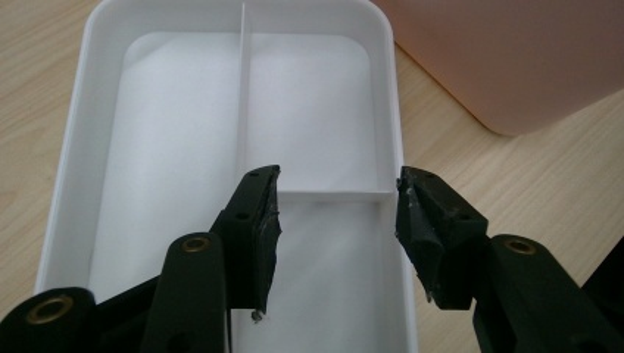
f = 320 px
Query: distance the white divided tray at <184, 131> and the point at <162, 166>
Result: 23 mm.
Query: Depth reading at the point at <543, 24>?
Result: 122 mm.
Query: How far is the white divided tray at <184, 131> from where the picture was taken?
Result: 180 mm.
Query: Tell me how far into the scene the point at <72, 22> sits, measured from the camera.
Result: 193 mm.
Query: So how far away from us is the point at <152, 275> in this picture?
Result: 161 mm.
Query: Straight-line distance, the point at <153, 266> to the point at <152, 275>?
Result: 4 mm.
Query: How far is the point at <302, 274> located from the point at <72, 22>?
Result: 204 mm.
